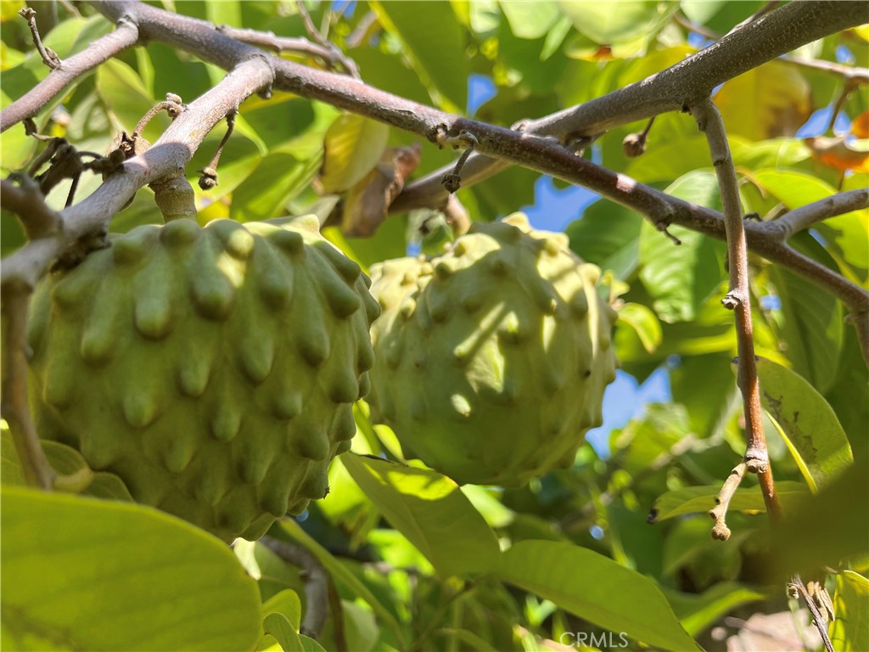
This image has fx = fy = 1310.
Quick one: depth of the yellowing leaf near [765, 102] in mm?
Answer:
683
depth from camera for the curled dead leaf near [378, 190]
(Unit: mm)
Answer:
588
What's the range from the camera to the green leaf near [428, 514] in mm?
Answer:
497
